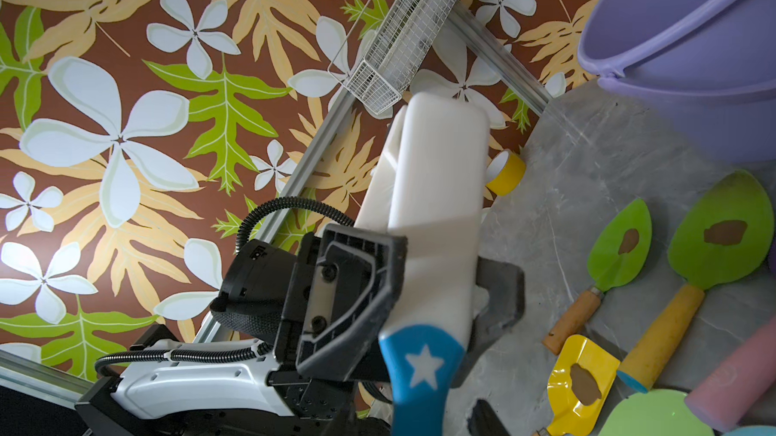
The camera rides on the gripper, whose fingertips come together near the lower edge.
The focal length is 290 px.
the blue handle distance along gripper axis: 0.9 cm
TCP correction for the blue handle: 0.3 cm right / 1.7 cm up
TCP lateral offset to the brown soil blob at column 726, row 233: 28.9 cm right
the brown soil blob at column 726, row 233 forward separation from the jaw tips along the tool axis: 18.5 cm
